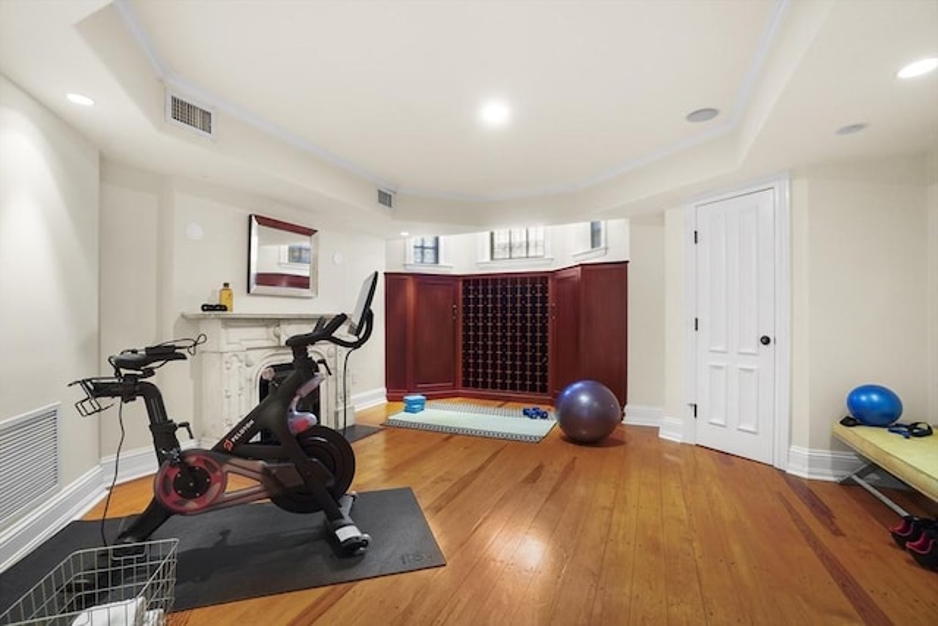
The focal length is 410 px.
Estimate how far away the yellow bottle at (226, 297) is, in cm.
352.9
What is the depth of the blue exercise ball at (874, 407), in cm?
272.9
